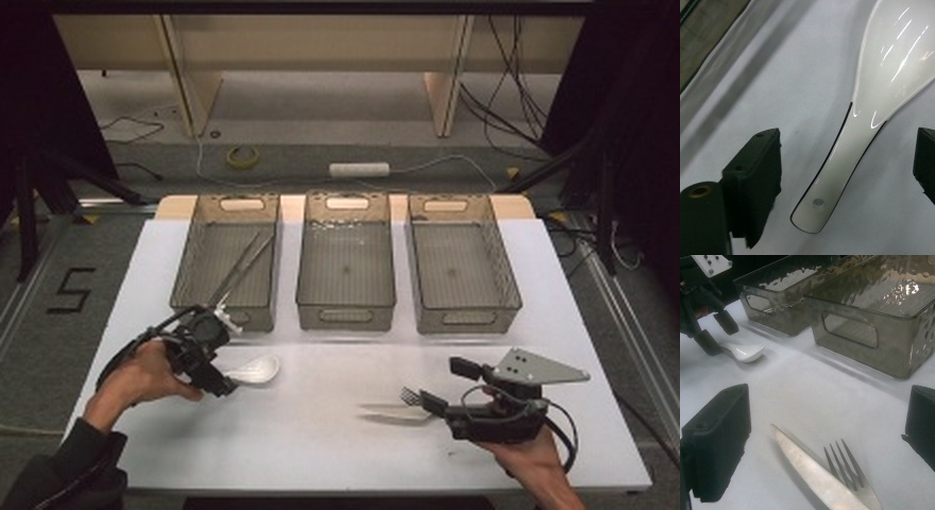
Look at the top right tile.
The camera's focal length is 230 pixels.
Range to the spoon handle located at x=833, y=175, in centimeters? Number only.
11.8
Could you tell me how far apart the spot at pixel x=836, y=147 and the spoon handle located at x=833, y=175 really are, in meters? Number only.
0.015
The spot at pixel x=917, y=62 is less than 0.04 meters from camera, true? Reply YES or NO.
NO
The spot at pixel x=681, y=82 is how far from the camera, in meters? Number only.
0.113
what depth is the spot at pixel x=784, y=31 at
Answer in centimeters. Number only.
11.7
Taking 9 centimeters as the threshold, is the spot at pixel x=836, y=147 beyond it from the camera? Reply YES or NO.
YES
